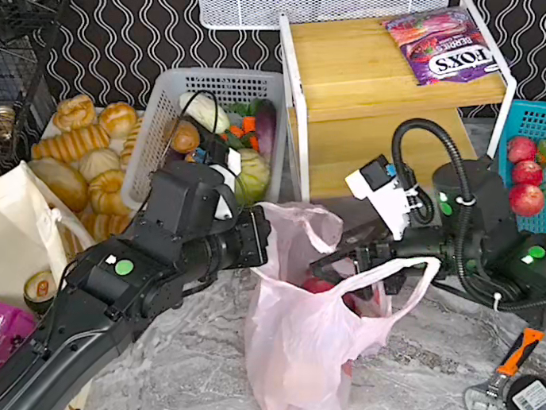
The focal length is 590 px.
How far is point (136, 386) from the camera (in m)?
0.887
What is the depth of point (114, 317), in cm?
49.0
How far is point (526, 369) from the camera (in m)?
0.904
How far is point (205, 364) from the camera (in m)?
0.904
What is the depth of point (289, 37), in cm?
84.0
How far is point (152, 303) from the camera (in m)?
0.518
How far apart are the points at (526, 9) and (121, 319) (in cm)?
91.0
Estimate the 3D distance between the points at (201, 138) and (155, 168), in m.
0.106
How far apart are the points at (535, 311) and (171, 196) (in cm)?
35.5
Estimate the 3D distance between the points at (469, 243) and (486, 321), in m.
0.418
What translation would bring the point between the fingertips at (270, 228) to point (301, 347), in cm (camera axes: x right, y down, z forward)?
4.1, 13.6, -6.1
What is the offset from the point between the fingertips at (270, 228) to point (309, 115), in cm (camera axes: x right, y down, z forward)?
5.0, -14.6, 1.1
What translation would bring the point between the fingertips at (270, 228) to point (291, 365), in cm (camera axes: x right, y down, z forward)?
2.9, 16.1, -5.1
